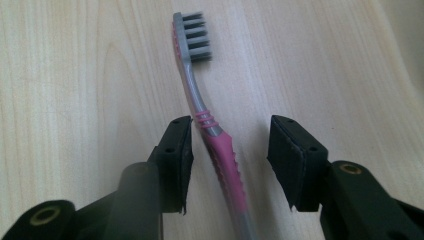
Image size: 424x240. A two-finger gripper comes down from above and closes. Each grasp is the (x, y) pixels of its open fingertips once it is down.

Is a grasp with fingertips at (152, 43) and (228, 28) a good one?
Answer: Yes

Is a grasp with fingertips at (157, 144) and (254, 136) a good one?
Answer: No

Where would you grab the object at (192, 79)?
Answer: [[133, 50], [250, 50]]

